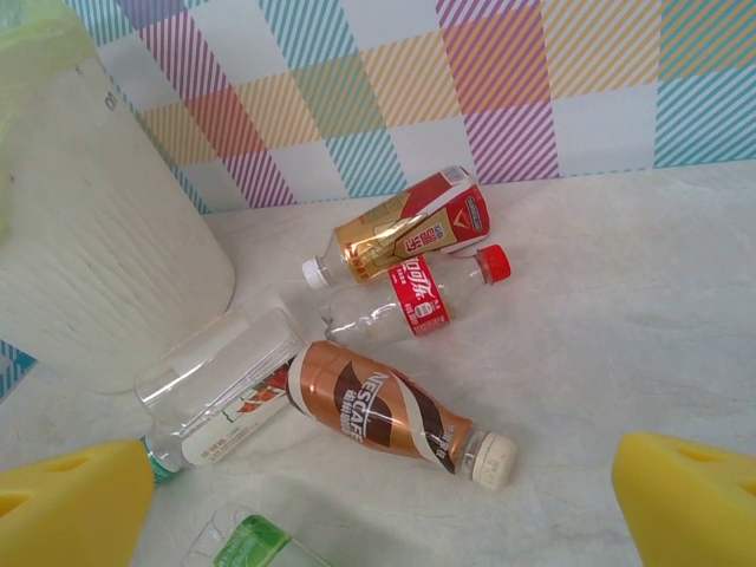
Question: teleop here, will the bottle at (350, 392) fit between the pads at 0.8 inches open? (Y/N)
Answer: N

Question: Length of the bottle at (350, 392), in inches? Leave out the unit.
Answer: 6.4

